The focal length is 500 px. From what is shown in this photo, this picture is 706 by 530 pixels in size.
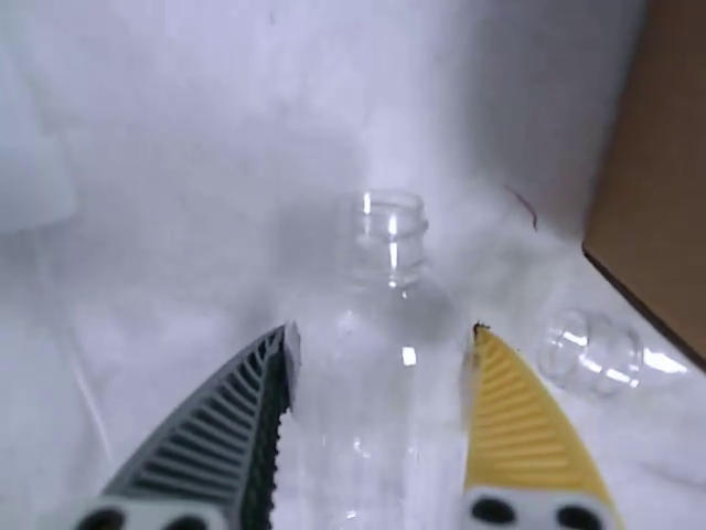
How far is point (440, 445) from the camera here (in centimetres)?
14.9

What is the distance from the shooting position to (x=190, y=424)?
0.093 metres

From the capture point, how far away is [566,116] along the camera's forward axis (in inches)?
4.40

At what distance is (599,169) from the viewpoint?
0.116m

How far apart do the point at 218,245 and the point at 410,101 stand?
0.190 ft

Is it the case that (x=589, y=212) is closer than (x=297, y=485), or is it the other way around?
(x=589, y=212)

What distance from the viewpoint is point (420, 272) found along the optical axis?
0.417 ft

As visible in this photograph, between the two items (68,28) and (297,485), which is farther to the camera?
(297,485)

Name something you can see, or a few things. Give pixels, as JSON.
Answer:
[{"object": "clear bottle", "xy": [387, 366]}, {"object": "box wall", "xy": [662, 166]}]

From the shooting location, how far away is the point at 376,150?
11.6 centimetres

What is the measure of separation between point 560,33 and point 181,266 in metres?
0.103

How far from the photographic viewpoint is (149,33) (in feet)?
0.351

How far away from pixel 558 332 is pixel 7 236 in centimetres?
14.3

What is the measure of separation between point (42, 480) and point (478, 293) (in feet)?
0.473

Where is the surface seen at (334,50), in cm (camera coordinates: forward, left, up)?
(10.8, 0.4, 4.7)

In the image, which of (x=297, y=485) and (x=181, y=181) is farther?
(x=297, y=485)

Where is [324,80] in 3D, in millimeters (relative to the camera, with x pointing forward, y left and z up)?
(111, 6, 42)

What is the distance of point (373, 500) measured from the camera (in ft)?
0.519
